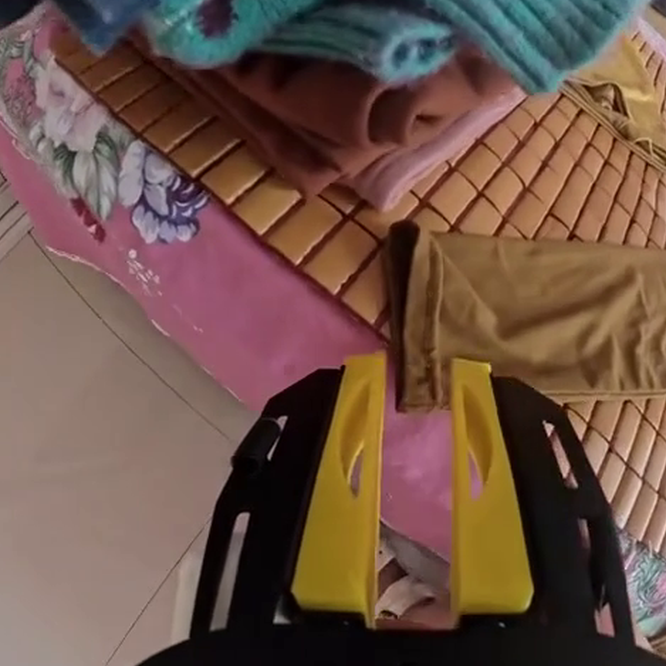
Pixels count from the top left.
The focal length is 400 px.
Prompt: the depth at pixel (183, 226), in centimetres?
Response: Around 23.0 centimetres.

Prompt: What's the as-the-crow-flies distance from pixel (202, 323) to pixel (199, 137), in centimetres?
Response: Around 11.8 centimetres.

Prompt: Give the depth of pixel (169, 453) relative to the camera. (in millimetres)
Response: Around 708 millimetres.

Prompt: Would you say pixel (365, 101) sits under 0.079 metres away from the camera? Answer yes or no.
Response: No.

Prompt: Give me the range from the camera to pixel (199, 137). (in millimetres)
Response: Around 225 millimetres.

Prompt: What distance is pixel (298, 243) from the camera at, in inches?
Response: Around 8.7 inches.

